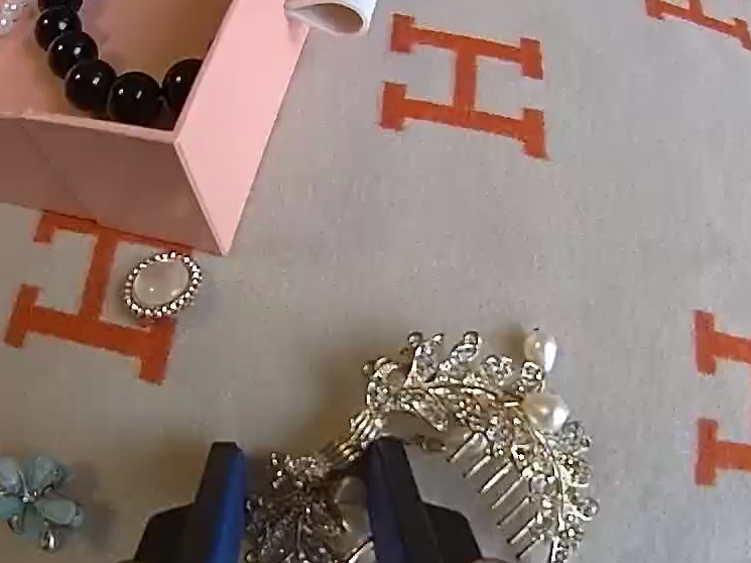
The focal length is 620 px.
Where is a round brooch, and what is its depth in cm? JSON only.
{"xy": [159, 284], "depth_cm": 14.5}
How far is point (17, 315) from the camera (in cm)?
14.7
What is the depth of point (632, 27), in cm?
16.9
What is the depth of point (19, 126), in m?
0.113
